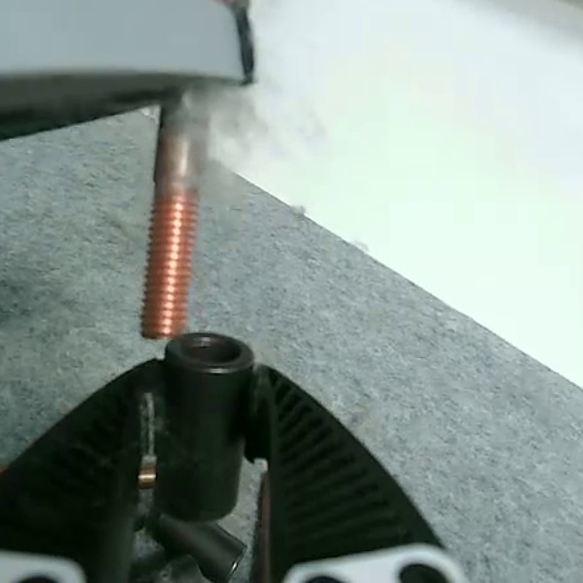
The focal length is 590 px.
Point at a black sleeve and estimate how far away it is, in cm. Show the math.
Location: (205, 417)
Endpoints: (197, 521), (212, 333)
Apparent span = sqrt((212 - 197)^2 + (521 - 333)^2) = 189 px
Actual span: about 4.0 cm
Distance = focal length * actual span / apparent span = 590 * 4.0 / 189 = 12.5 cm
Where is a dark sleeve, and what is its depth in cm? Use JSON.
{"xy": [209, 547], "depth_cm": 22.0}
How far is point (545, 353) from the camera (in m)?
0.445
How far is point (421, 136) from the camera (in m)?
0.454
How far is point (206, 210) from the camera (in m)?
0.468
